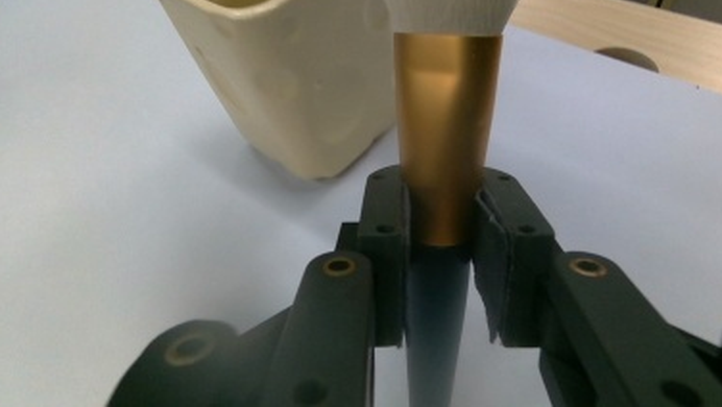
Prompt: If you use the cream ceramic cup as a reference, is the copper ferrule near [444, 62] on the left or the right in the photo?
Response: Right.

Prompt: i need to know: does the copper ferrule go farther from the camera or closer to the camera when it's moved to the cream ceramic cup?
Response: Farther.

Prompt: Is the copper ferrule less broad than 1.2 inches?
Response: Yep.

